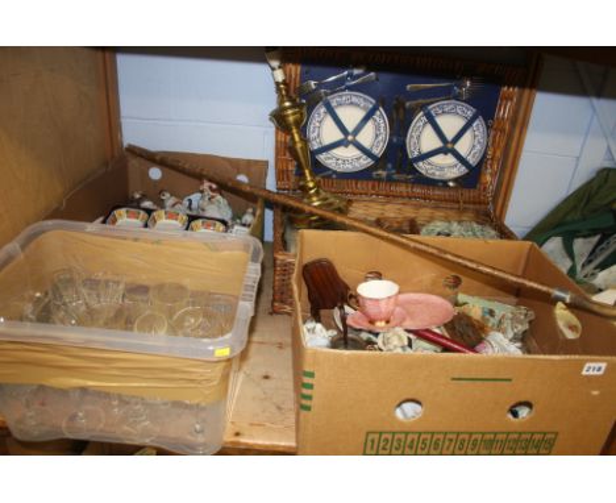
From this vantage point, how far off is the brass candlestick?
[A] 251 cm
[B] 146 cm

B

does the pink ceramic dish near column 410, row 314 exceed 290 cm in distance from the camera
[A] No
[B] Yes

A

Which one's further back, the wicker picnic basket or the porcelain teacup?
[A] the porcelain teacup
[B] the wicker picnic basket

B

Any idea how far the blue and white plate near column 446, row 140 is from the porcelain teacup near column 377, row 300?
[A] 49 cm
[B] 22 cm

A

Now find how far the wicker picnic basket near column 411, row 195 is from the brass candlestick near column 300, row 149.
[A] 29 cm
[B] 18 cm
[C] 44 cm

A

Which has the larger depth value, the point at column 595, row 416 or the blue and white plate near column 446, row 140?
[A] the point at column 595, row 416
[B] the blue and white plate near column 446, row 140

B

